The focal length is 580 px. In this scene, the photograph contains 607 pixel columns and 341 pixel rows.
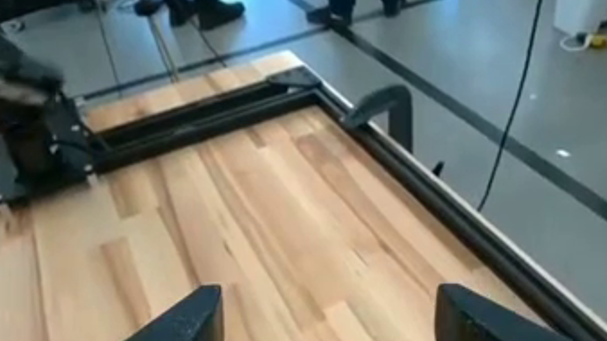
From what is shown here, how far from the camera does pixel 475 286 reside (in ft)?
1.697

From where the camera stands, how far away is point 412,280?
529mm

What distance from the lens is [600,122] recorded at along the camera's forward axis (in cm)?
216.9

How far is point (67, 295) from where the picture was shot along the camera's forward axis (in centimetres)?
55.0

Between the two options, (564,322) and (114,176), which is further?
(114,176)

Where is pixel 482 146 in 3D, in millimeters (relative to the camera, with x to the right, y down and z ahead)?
(636, -83, 2120)

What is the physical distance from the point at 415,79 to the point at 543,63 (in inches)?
21.76

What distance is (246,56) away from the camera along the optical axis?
291.1 centimetres

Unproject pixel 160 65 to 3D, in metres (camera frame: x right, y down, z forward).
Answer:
(-0.709, -0.514, 2.883)

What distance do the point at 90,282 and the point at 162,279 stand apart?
0.073 metres

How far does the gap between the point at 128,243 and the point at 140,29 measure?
9.482 ft

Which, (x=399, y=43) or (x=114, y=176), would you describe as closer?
(x=114, y=176)

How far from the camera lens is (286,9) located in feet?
11.075

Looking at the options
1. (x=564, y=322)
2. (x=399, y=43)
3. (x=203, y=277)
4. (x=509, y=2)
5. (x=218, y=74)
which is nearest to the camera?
(x=564, y=322)

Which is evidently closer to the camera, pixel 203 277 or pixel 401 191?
pixel 203 277

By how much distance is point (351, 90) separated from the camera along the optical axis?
2.546 meters

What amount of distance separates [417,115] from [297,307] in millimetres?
1888

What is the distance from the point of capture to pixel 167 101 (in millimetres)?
825

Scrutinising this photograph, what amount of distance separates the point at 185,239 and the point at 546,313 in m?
0.349

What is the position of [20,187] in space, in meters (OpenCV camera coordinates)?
(-0.332, 0.020, 0.667)

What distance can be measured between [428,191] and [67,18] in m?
3.474

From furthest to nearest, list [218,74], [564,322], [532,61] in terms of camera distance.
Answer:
[532,61], [218,74], [564,322]

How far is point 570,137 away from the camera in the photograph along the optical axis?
211.3 centimetres
